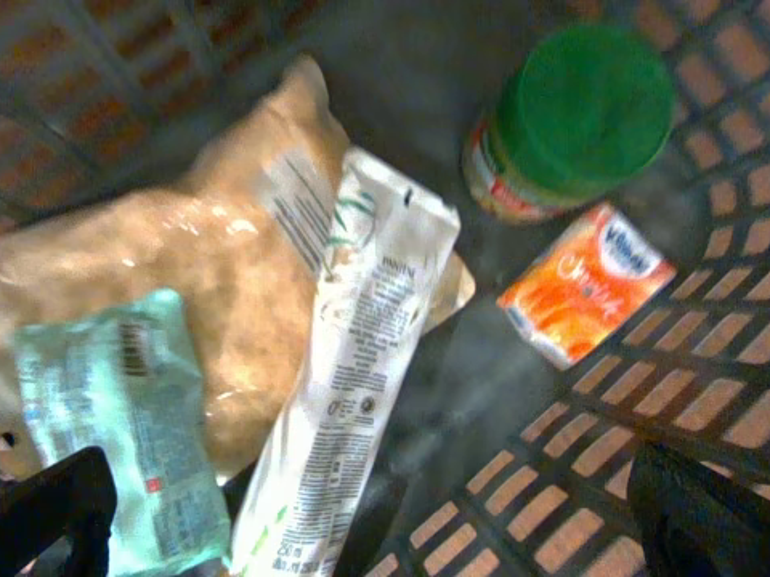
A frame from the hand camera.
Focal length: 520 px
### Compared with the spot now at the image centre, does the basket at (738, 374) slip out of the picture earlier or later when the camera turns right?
Later.

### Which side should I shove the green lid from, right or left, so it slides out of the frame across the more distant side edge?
Right.

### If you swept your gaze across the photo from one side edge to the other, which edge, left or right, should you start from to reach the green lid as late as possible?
Left.

